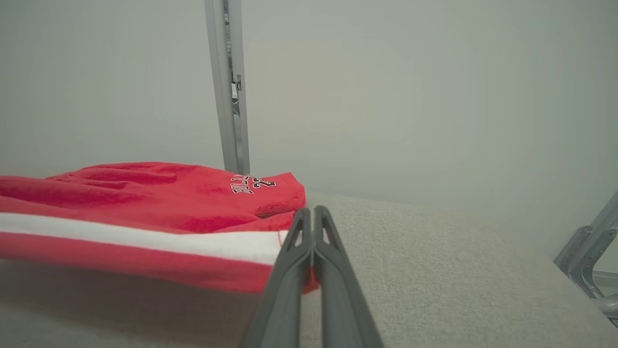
Of point (442,303) and point (483,25), the one farther from the camera is point (483,25).
Comparing point (369,230) with point (173,96), the nearer to the camera is point (369,230).
The camera sees point (175,148) at a depth of sixty-six centimetres.
Looking through the camera, point (291,104) is about fifty-seven centimetres away.
Point (551,27) appears at a camera distance of forty-two centimetres.
The segment joining point (291,104) and point (173,96) has a length of thirty centimetres.
